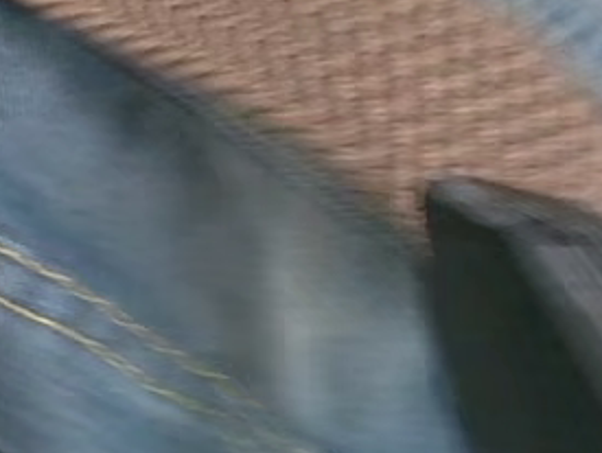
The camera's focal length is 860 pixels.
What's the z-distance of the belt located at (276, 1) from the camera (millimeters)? 115 millimeters
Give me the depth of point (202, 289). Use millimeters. 127 millimeters
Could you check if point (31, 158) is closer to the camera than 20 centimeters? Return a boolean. true
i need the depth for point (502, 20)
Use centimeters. 11.6 centimeters
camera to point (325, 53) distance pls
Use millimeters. 112 millimeters
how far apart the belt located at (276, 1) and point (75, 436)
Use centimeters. 7.2 centimeters
